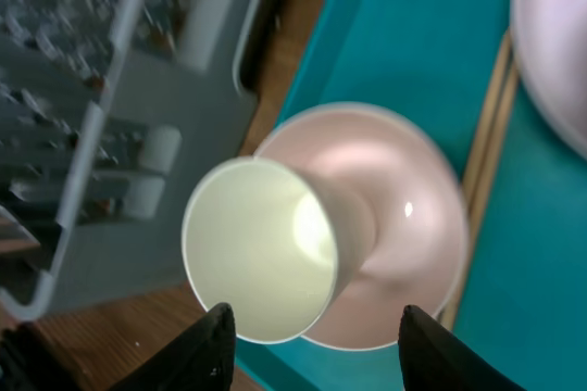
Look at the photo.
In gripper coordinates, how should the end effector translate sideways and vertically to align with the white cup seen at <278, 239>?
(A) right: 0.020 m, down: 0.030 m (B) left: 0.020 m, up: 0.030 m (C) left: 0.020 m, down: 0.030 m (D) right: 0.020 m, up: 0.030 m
C
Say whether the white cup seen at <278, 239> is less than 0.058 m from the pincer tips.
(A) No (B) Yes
A
